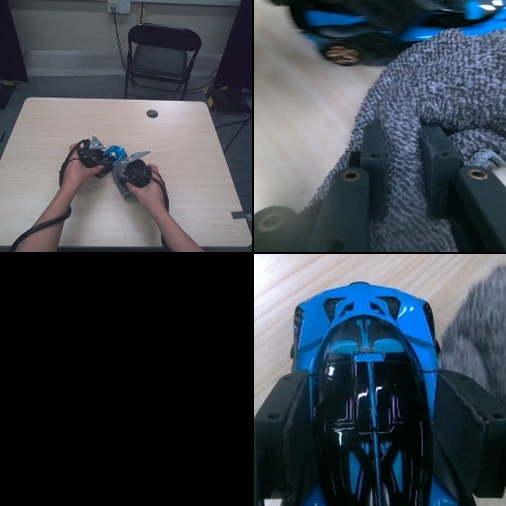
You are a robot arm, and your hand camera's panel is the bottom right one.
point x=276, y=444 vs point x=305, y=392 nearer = point x=276, y=444
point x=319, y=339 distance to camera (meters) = 0.116
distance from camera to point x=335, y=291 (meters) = 0.147
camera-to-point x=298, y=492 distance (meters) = 0.078
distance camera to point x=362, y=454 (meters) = 0.082
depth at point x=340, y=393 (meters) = 0.090
